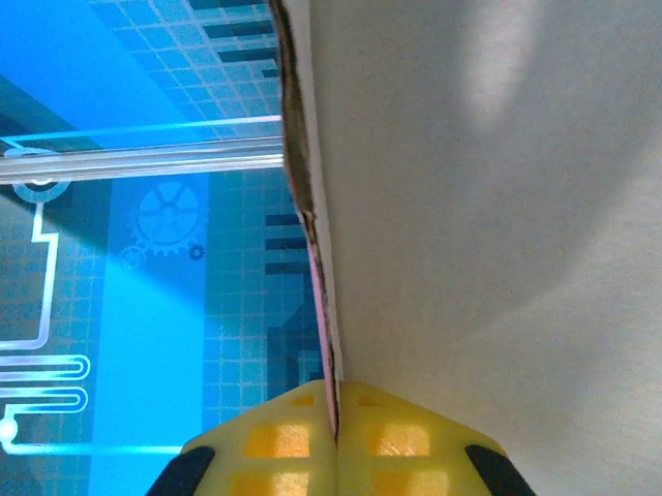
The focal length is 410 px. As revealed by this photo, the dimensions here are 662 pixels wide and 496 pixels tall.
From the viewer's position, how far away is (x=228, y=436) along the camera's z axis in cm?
6.7

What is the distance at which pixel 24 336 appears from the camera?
0.714 meters

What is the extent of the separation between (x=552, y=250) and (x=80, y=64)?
598 mm

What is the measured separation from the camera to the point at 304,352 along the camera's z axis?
66.5 centimetres

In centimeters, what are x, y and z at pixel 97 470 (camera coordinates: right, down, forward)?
(-38.6, 36.0, 65.9)

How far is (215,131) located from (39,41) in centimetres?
26.2

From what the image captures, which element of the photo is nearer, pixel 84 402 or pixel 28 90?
pixel 28 90

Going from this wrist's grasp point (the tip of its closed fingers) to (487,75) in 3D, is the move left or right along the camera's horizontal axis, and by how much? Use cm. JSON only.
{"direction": "right", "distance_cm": 4.3}

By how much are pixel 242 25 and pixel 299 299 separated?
409 millimetres

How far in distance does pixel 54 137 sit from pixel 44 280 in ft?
0.841

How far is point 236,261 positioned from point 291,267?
9.8 cm

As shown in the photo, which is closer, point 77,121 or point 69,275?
point 77,121

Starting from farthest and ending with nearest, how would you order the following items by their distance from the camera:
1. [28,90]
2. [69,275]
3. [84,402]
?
[69,275] > [84,402] > [28,90]

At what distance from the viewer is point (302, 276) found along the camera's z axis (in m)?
0.689

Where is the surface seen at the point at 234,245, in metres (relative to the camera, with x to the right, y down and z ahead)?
(-0.172, -0.012, 0.711)

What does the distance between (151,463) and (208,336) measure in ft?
0.726

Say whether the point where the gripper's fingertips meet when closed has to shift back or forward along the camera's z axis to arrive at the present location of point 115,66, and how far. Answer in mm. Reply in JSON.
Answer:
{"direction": "forward", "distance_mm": 422}

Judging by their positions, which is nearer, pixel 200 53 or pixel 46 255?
pixel 200 53

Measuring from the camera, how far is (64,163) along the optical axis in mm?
745

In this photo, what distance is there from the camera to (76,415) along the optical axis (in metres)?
0.679

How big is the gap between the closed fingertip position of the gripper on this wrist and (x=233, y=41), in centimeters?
49.2

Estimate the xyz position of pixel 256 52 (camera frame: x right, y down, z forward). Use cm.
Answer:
(-9.4, -24.6, 49.5)

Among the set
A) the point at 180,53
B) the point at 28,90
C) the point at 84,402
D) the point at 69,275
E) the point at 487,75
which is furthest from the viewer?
the point at 69,275

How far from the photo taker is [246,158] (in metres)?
0.712

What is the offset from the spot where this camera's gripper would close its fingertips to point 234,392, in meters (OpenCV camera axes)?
(-0.163, 0.196, 0.571)

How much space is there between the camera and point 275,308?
684mm

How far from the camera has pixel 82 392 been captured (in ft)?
2.251
